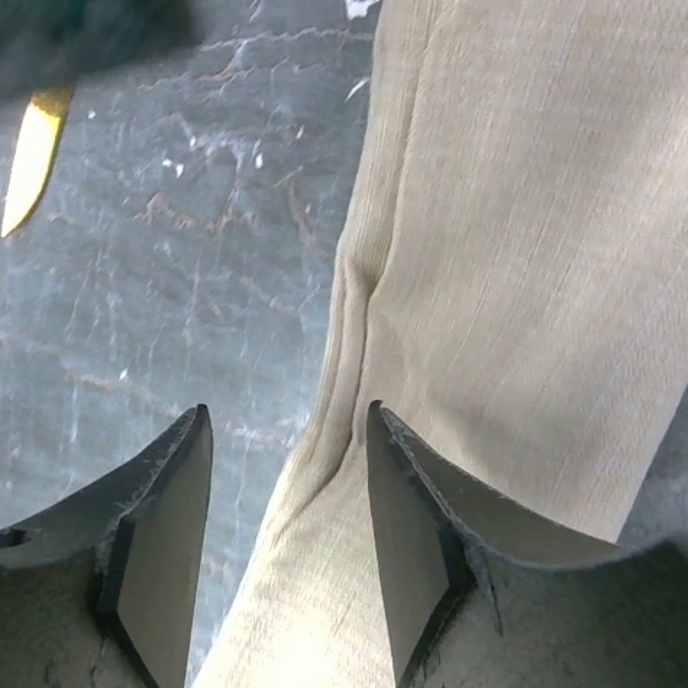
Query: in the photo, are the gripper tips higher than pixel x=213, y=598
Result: yes
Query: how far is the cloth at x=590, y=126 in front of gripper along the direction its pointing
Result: 0.041 m
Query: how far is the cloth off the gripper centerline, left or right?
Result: 0.065 m to the right
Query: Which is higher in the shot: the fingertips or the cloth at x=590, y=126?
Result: the cloth at x=590, y=126
